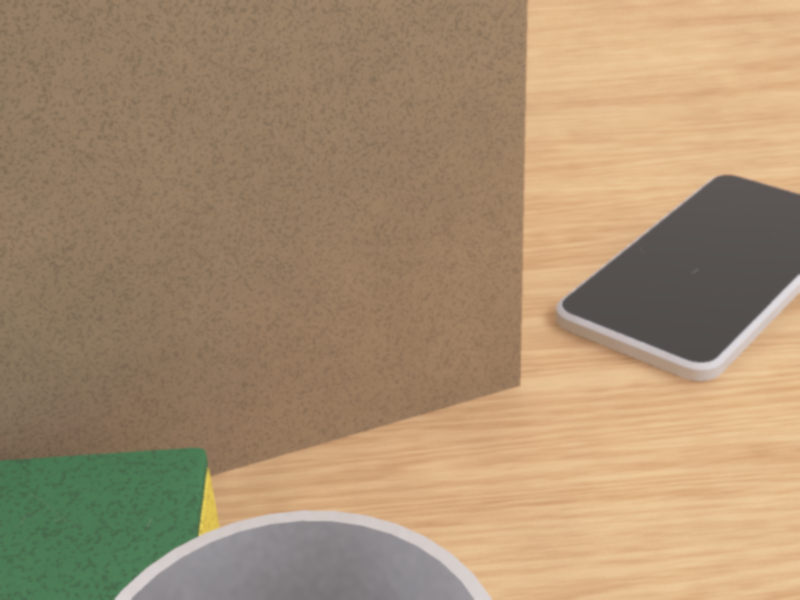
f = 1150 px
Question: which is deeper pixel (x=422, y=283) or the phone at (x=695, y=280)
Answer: The phone at (x=695, y=280)

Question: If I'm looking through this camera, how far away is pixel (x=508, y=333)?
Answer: 15.9 inches

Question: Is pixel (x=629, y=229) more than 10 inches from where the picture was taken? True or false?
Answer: True

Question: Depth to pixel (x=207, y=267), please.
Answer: 13.5 inches

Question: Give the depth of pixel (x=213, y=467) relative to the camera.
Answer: 15.1 inches

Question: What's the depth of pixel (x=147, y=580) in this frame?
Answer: 9.1 inches

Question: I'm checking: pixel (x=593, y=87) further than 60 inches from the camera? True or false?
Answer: False

